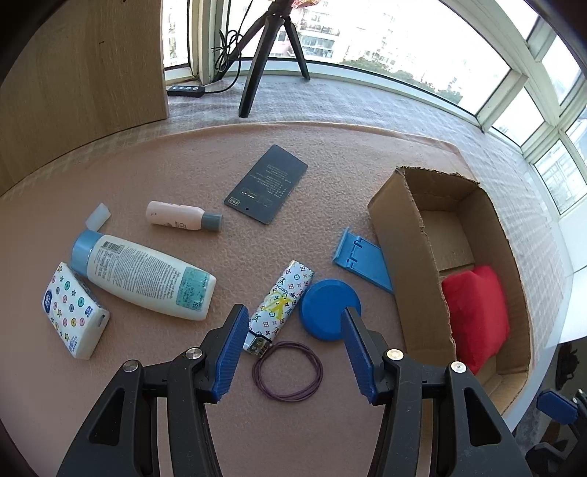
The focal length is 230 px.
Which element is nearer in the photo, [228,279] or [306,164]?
[228,279]

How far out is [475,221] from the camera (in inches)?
9.63

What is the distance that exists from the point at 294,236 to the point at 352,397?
0.538 feet

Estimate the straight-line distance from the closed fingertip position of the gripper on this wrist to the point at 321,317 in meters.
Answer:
0.057

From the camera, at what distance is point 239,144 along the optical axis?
257 mm

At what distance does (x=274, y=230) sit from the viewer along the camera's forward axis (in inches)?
8.58

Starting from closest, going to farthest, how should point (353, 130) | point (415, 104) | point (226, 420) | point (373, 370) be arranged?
point (373, 370)
point (226, 420)
point (353, 130)
point (415, 104)

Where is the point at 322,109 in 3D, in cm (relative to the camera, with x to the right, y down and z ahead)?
(4.7, -23.0, 32.6)

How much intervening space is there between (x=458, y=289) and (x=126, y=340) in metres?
0.332

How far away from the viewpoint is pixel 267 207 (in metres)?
0.225

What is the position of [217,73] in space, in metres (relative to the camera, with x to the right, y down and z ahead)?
(-0.136, -0.309, 0.297)

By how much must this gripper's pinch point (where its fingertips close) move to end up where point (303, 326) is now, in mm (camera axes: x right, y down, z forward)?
(8, 30, 49)

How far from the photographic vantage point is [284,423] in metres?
0.148

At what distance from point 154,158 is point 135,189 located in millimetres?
49

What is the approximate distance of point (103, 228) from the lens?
182mm

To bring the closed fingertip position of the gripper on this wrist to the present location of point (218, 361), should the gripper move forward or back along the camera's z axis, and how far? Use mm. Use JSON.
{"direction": "back", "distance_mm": 63}

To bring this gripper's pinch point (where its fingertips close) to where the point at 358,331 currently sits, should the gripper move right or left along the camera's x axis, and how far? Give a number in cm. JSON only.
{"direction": "right", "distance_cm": 2.8}

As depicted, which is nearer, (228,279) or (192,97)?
(228,279)

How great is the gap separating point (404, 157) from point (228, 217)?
0.286 metres

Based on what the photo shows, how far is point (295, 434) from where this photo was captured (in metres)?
0.145

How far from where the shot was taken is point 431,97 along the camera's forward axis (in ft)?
1.565

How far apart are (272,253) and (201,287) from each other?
0.073 metres

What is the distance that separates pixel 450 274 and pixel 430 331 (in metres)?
0.123

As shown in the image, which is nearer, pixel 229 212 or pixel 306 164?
pixel 229 212

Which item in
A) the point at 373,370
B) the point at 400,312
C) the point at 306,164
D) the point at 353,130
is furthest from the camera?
the point at 353,130

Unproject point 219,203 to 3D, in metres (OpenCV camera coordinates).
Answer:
(-0.077, -0.045, 0.219)

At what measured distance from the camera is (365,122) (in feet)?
1.098
